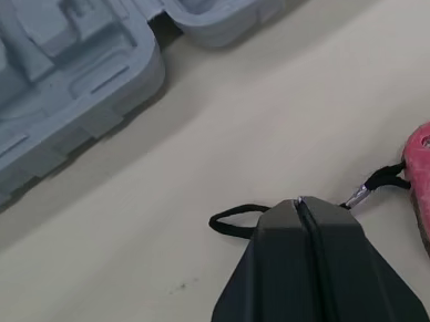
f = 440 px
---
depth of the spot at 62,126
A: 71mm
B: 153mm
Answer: B
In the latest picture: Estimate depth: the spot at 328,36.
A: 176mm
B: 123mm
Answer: A
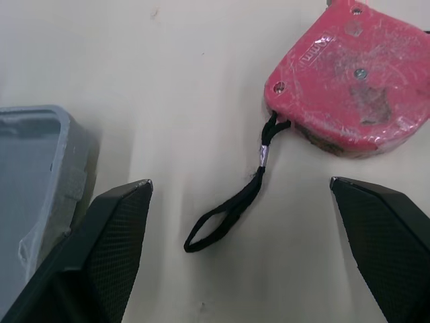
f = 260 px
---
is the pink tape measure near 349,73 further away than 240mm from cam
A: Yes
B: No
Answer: B
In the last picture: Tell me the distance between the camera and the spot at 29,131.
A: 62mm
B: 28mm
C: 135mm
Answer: C
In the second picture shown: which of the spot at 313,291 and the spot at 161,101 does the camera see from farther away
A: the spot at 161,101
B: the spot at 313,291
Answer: A
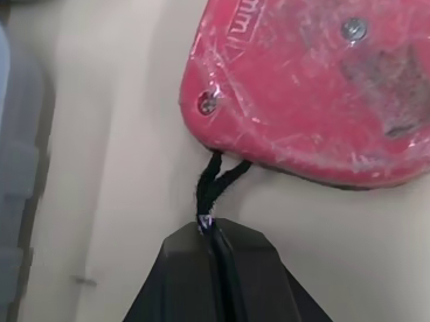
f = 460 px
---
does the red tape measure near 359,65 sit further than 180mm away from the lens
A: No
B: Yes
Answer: A
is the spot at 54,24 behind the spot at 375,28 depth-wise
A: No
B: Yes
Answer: B
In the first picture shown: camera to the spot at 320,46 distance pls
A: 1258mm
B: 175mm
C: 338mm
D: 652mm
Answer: B
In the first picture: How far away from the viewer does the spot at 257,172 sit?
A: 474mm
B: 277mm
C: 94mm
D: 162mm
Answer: D
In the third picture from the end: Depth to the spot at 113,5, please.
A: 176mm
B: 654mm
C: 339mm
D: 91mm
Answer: A
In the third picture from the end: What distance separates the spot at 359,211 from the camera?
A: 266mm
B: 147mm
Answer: B
